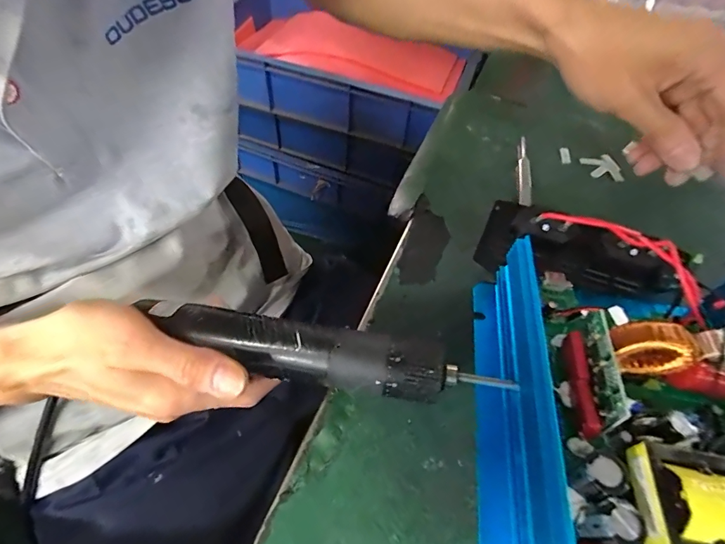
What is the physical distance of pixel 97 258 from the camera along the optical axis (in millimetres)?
281

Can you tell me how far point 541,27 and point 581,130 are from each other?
0.699 feet

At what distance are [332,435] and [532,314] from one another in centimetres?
12.9

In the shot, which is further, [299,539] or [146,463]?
[146,463]

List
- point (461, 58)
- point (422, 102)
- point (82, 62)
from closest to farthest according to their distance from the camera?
point (82, 62)
point (422, 102)
point (461, 58)

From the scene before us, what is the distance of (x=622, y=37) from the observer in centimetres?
23.0

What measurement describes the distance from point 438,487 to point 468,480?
17 millimetres

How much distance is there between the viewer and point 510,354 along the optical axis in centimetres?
23.0

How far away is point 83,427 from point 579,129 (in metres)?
0.56

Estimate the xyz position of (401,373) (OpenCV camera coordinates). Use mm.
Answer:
(21, 54, 208)

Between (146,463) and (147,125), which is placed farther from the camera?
(146,463)

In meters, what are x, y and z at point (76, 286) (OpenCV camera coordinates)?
(-0.204, 0.011, 0.279)

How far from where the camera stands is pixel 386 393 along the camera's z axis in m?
0.21

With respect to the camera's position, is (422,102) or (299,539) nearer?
(299,539)

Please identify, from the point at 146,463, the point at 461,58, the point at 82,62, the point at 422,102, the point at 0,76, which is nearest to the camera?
the point at 0,76

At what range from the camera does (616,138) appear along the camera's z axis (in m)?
0.40

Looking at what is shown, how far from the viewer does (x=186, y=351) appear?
201 mm

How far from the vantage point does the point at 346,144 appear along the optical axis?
2.982 ft

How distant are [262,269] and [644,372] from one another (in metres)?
0.32

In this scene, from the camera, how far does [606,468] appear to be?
0.17 metres

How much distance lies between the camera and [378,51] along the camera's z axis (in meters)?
0.84

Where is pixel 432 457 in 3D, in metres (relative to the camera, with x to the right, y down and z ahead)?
(0.038, 0.101, 0.214)

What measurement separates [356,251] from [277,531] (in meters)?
0.83
